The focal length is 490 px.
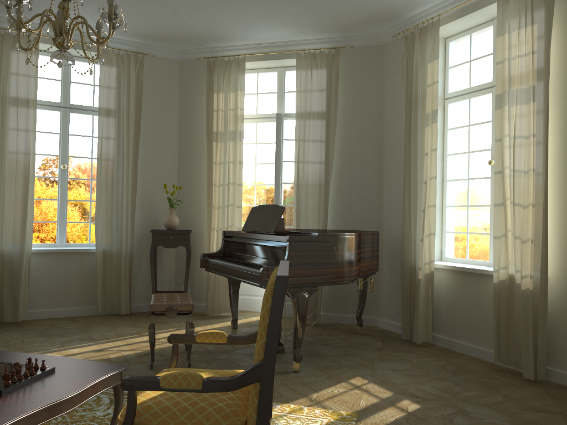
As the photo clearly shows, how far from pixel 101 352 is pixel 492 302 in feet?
12.2

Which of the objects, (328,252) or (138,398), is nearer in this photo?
(138,398)

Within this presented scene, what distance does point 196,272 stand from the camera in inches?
266

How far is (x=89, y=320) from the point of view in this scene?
604 centimetres

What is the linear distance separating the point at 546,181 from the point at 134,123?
16.0ft

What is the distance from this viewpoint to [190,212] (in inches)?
268

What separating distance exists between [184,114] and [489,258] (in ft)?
14.3

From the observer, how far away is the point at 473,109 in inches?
207

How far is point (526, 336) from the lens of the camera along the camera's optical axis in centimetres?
407

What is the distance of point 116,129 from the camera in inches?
249

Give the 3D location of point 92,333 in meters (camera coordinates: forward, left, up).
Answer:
(5.36, 2.09, -1.32)

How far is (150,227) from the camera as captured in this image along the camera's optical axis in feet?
22.0

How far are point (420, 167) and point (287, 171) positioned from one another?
1.93m

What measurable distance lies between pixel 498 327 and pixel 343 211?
2.41 m

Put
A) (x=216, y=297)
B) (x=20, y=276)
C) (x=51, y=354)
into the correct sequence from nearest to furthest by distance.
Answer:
(x=51, y=354) < (x=20, y=276) < (x=216, y=297)

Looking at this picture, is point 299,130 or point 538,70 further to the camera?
point 299,130

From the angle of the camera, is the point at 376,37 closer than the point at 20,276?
No

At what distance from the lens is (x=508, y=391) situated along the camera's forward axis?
12.5 ft

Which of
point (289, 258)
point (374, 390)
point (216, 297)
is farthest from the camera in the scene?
point (216, 297)

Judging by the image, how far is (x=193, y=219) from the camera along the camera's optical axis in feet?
22.3

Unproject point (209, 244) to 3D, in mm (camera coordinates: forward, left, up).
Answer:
(6563, 995, -433)

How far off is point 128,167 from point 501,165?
444 centimetres

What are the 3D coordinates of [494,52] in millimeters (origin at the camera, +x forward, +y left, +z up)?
(5008, -2149, 1629)
